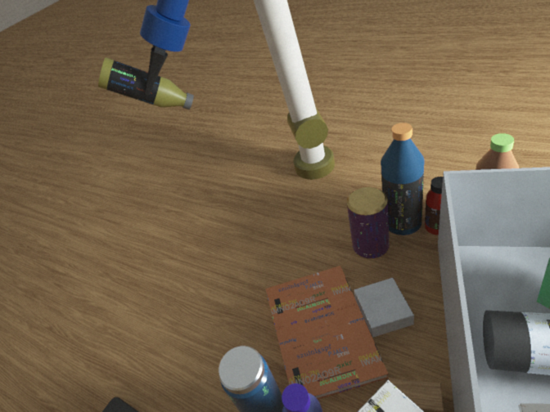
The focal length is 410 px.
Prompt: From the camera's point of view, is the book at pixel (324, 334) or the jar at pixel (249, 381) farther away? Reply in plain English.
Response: The book.

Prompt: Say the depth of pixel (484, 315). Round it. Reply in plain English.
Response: Close to 23 inches.

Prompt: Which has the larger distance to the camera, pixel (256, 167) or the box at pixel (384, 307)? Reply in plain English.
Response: Pixel (256, 167) is deeper.

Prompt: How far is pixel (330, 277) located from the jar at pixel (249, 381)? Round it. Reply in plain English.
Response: It's about 11 inches.

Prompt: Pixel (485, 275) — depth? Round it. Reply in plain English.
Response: 27 inches, roughly.

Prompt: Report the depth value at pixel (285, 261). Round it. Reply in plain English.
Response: It's 31 inches away.

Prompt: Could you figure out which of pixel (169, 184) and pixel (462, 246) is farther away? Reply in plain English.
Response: Pixel (169, 184) is the farther one.

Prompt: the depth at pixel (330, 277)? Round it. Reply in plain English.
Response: Close to 28 inches.

